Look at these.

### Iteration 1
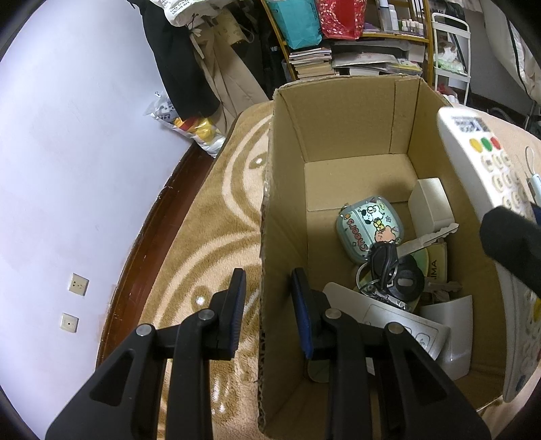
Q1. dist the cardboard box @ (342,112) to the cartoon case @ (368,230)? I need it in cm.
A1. Best guess: 11.8 cm.

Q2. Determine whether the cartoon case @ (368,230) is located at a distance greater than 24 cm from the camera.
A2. No

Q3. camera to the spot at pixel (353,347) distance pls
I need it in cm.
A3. Maybe 5.8 cm.


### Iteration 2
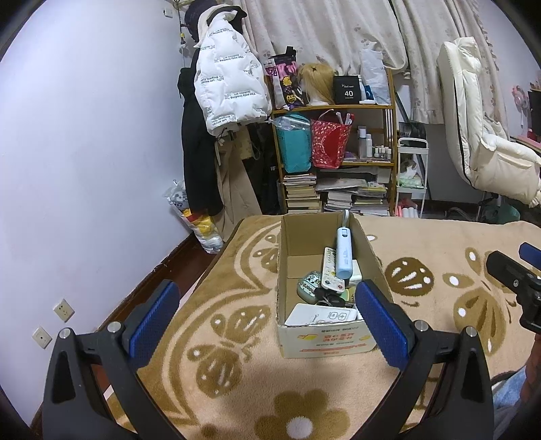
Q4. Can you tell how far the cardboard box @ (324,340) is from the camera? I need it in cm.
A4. Looks like 22.8 cm.

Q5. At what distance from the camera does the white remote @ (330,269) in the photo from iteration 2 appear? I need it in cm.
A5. It's 35.7 cm away.

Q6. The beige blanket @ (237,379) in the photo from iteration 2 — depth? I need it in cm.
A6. The depth is 24.5 cm.

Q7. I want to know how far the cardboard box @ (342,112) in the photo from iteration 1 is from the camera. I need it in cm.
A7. Approximately 17.8 cm.

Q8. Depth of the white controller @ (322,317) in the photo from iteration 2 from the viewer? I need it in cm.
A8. Close to 28.0 cm.

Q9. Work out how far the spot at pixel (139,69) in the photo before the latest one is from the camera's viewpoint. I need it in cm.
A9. The spot at pixel (139,69) in the photo before the latest one sits about 66.5 cm away.

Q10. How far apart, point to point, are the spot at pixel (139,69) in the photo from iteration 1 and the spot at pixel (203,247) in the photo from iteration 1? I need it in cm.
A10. I get 101.8 cm.

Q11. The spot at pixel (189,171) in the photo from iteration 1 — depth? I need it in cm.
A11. I'd estimate 112.1 cm.

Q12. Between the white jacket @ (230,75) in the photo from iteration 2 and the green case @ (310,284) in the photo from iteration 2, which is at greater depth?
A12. Looks like the white jacket.

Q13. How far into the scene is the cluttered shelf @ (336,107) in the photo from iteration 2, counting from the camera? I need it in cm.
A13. About 94.4 cm.

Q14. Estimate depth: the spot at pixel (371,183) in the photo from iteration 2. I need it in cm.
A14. The camera is 115.2 cm from the spot at pixel (371,183) in the photo from iteration 2.

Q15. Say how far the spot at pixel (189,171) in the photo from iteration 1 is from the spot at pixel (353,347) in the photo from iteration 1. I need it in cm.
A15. Somewhere around 121.0 cm.

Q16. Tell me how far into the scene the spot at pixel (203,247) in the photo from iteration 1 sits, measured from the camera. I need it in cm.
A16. Looks like 27.4 cm.

